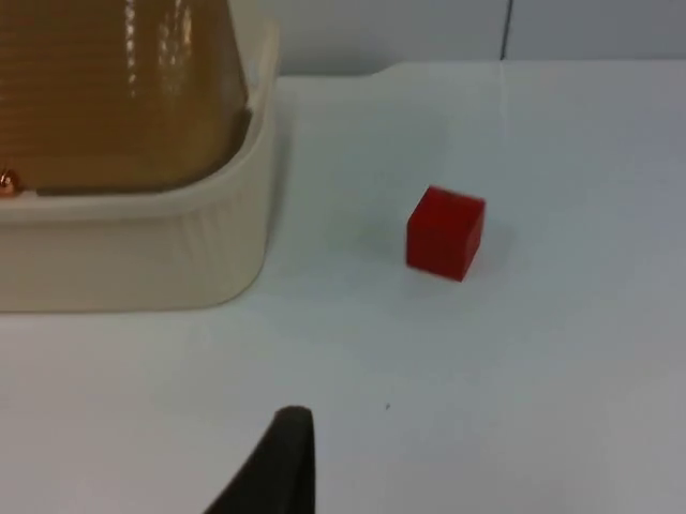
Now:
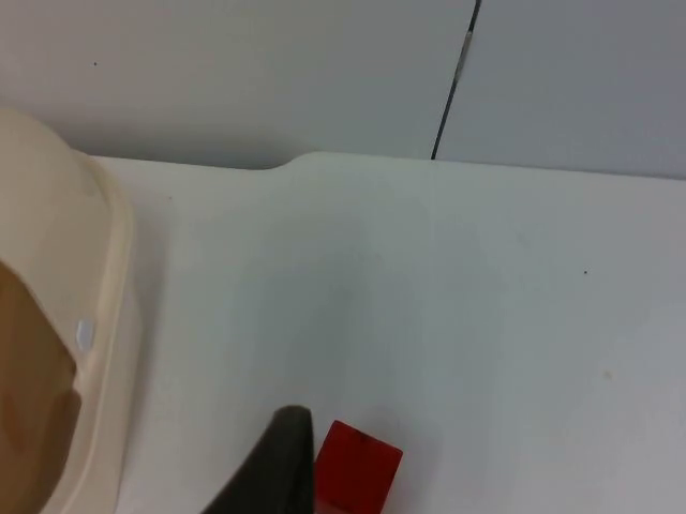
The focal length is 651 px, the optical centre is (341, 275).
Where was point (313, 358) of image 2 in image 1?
[408, 180]
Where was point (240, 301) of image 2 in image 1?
[349, 150]
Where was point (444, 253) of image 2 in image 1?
[513, 116]
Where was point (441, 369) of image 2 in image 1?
[514, 184]
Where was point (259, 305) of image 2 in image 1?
[364, 152]
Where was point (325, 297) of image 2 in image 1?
[416, 145]
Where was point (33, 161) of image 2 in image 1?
out of view
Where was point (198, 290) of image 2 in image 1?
[316, 145]
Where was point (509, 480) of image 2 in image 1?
[577, 247]
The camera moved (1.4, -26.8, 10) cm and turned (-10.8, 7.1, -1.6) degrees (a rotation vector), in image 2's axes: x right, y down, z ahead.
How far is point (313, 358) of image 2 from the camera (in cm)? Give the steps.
Match in image 1: (408, 180)
Lens distortion: small
Corrected for the turn = (408, 180) rotated by (10.8, -7.1, 1.6) degrees = (333, 51)
Parallax in y = 51 - 358 = -307 px
Pixels from centre = 51 - 275 = -224 px
Depth = (focal length * move down - pixels from centre * move ahead) / parallax = (651 * (-26.8) - (-224) * 10) / (-307) = (-17446.8 - (-2240)) / (-307) = -15206.8 / (-307) = 49.5 cm
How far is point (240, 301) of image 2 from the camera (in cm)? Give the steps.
Match in image 1: (349, 150)
Lens distortion: small
Corrected for the turn = (349, 150) rotated by (10.8, -7.1, 1.6) degrees = (271, 14)
Parallax in y = 14 - 301 = -287 px
Pixels from centre = 14 - 275 = -261 px
Depth = (focal length * move down - pixels from centre * move ahead) / parallax = (651 * (-26.8) - (-261) * 10) / (-287) = (-17446.8 - (-2610)) / (-287) = -14836.8 / (-287) = 51.7 cm
